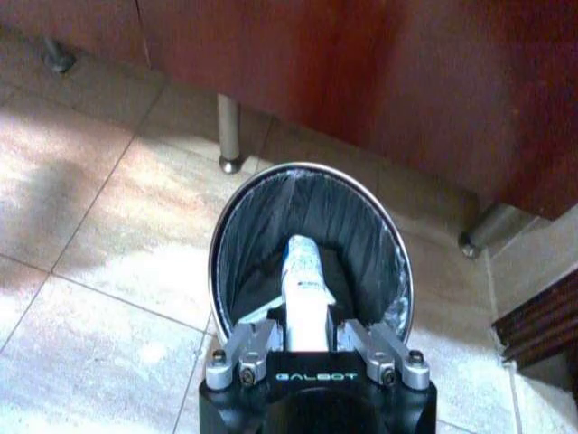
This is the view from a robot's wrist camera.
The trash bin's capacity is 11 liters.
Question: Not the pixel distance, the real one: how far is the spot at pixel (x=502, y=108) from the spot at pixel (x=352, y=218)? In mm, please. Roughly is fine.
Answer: 235

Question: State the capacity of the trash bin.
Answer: 11 liters

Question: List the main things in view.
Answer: Lined trash bin, gripper, white item, reddish-brown furniture, metal legs, tiled floor.

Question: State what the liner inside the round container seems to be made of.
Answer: Thin black plastic.

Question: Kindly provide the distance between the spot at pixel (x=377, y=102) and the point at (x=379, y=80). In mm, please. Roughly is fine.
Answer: 27

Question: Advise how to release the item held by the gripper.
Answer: Open the jaws over the bin.

